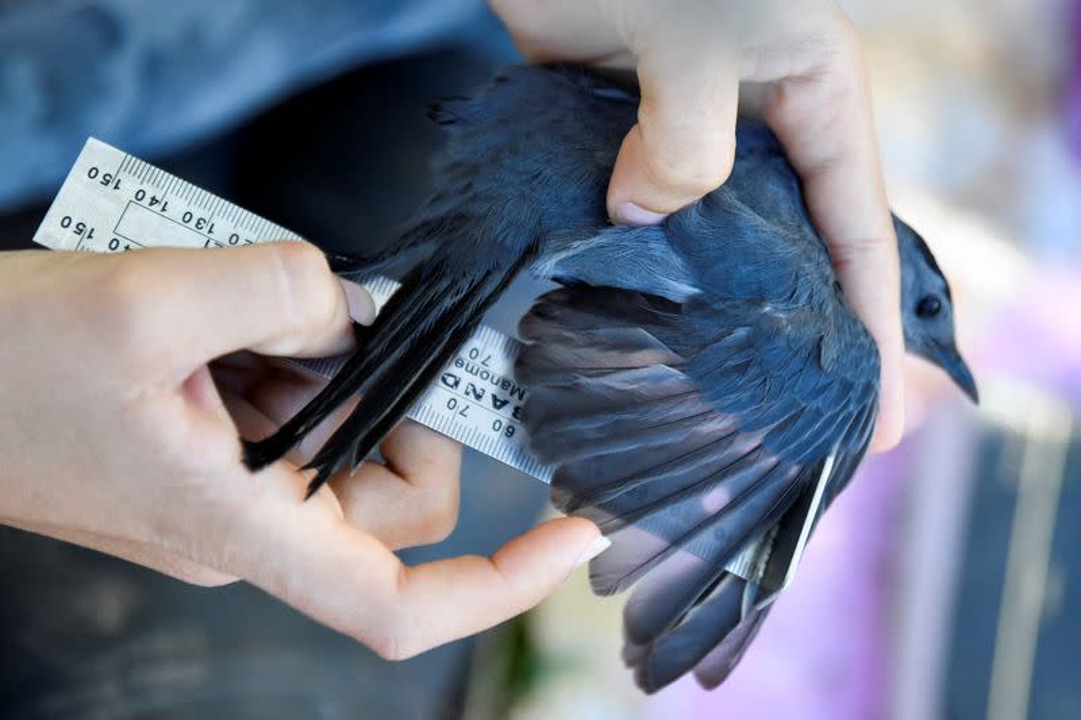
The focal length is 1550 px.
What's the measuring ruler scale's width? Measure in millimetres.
The measuring ruler scale has a width of 21 millimeters.
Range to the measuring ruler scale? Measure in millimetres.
The measuring ruler scale appears at a camera distance of 295 millimeters.
